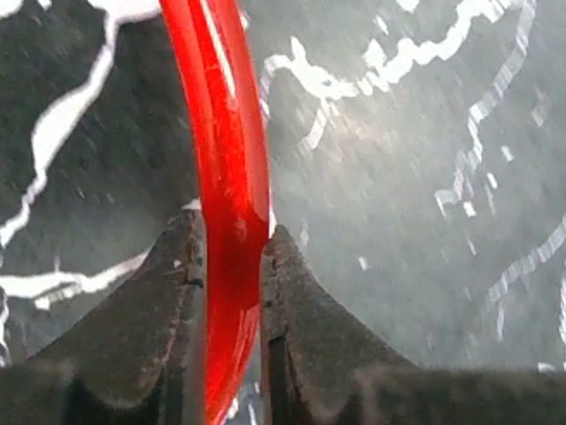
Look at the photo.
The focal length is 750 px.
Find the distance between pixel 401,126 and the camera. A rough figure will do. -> 18 centimeters
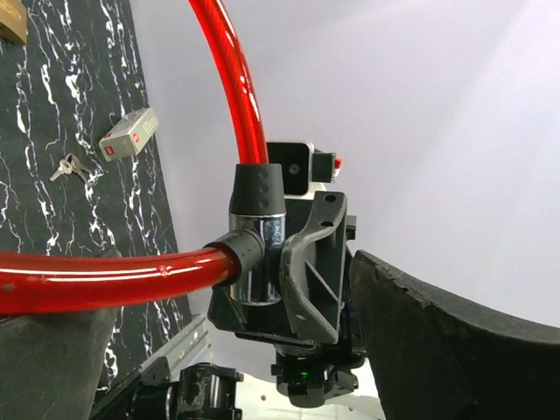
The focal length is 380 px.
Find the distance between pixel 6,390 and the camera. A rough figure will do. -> 7 centimeters
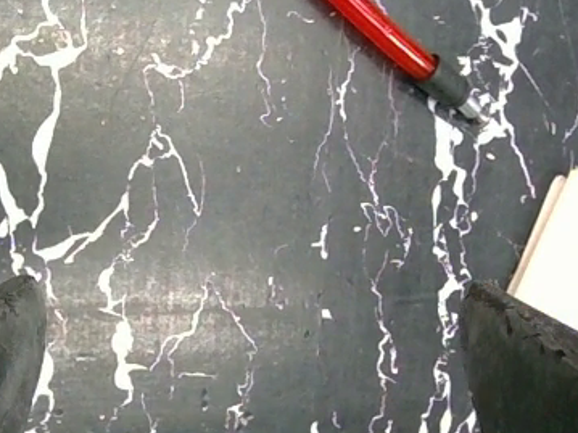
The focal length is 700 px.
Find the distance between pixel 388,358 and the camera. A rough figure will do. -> 35 centimeters
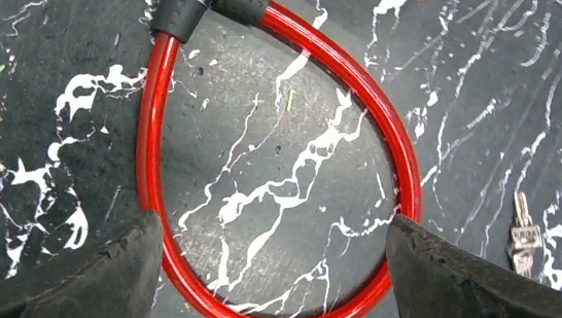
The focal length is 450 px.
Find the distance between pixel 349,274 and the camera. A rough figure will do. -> 29 centimeters
